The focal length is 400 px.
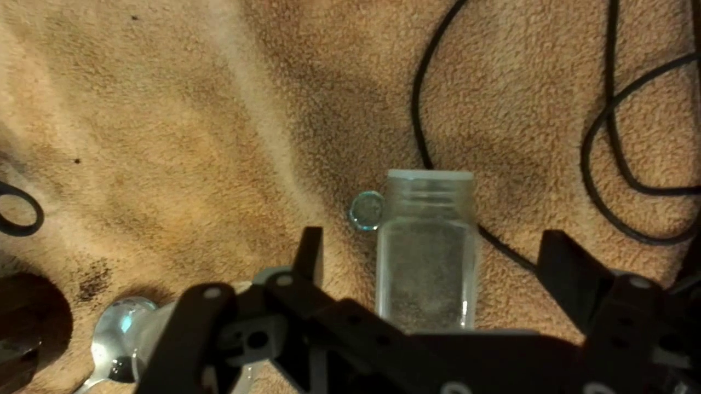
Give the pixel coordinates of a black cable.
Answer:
[416,99]

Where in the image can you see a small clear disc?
(367,209)

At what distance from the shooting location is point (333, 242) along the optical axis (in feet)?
0.702

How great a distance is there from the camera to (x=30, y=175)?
0.235m

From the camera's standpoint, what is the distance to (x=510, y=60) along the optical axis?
0.197m

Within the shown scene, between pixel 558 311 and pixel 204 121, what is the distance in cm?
20.9

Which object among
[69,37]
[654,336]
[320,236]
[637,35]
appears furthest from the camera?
[69,37]

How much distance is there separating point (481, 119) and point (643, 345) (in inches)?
5.35

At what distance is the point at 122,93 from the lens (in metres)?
0.225

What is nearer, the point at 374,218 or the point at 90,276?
the point at 374,218

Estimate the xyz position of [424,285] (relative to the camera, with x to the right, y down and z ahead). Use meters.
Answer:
(0.031, 0.038, 0.175)

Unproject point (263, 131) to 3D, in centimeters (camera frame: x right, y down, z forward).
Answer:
(-4.8, -3.6, 21.5)

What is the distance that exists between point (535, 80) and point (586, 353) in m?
0.153

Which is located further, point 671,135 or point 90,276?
point 90,276

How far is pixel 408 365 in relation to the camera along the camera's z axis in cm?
7.5

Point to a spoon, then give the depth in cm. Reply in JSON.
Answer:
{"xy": [117, 328], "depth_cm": 21.8}

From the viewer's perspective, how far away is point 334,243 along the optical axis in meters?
0.214

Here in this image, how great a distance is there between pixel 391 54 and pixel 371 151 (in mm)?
50

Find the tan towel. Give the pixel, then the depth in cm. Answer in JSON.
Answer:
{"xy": [218, 175], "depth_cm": 22.1}

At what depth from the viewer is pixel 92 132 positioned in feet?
0.751

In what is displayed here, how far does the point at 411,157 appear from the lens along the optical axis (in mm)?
206

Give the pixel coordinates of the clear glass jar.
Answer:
(427, 267)
